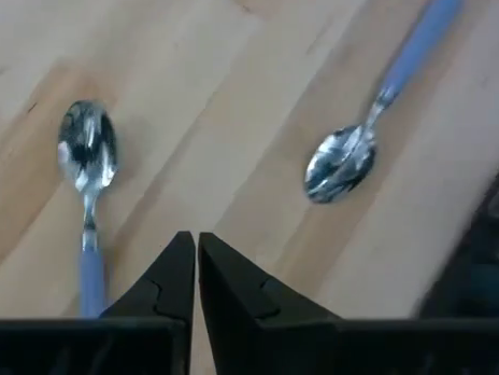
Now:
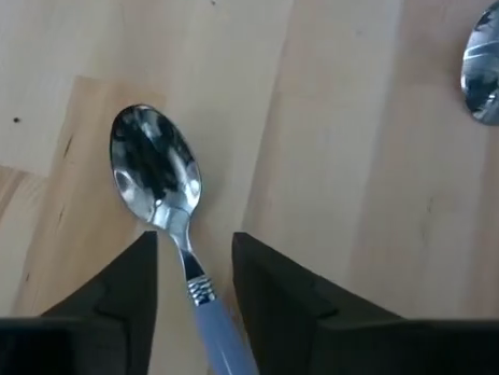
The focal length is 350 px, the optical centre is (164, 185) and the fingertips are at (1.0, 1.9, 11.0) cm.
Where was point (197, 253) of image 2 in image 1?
[97, 215]
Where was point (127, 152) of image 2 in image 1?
[70, 135]
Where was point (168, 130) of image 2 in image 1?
[105, 131]
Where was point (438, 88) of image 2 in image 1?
[293, 165]
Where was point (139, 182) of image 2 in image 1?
[72, 155]
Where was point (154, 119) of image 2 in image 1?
[99, 118]
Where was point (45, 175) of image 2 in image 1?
[8, 121]
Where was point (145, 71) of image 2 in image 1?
[110, 74]
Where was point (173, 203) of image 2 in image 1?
[92, 177]
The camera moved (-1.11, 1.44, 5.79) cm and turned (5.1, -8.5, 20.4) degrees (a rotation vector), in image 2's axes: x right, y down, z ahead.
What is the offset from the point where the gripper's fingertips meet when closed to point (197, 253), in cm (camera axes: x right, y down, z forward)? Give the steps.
Same point in image 1: (97, 215)
Lens distortion: small
Corrected for the turn = (97, 215) rotated by (-5.1, 8.5, -20.4) degrees = (168, 258)
Parallax in x = 168 - 197 = -29 px
Pixels from centre = 168 - 164 = 4 px
Depth = (focal length · move right - pixels from centre · move ahead) / parallax = (350 · (-1.11) - 4 · 5.79) / (-29) = (-388.5 - 23.16) / (-29) = -411.66 / (-29) = 14.2 cm
Right of the camera = (x - centre x) · depth / focal length = (197 - 164) · 14.2 / 350 = 1.3 cm
Down from the camera = (y - centre y) · depth / focal length = (253 - 185) · 14.2 / 350 = 2.8 cm
Offset = (right, down, depth) - fingertips = (1.3, 2.8, 14.2) - (1.0, 1.9, 11.0) = (0.3, 0.9, 3.2) cm
Between the fingers? no
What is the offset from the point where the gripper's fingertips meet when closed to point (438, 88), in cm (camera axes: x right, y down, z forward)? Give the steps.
Same point in image 1: (293, 165)
Lens distortion: small
Corrected for the turn = (293, 165) rotated by (-5.1, 8.5, -20.4) degrees = (343, 139)
Parallax in x = 343 - 438 = -95 px
Pixels from centre = 343 - 164 = 179 px
Depth = (focal length · move right - pixels from centre · move ahead) / parallax = (350 · (-1.11) - 179 · 5.79) / (-95) = (-388.5 - 1036.41) / (-95) = -1424.91 / (-95) = 15.0 cm
Right of the camera ≈ 11.9 cm
Down from the camera ≈ -4.2 cm
Offset = (right, down, depth) - fingertips = (11.9, -4.2, 15.0) - (1.0, 1.9, 11.0) = (10.9, -6.1, 4.0) cm
Between the fingers? no
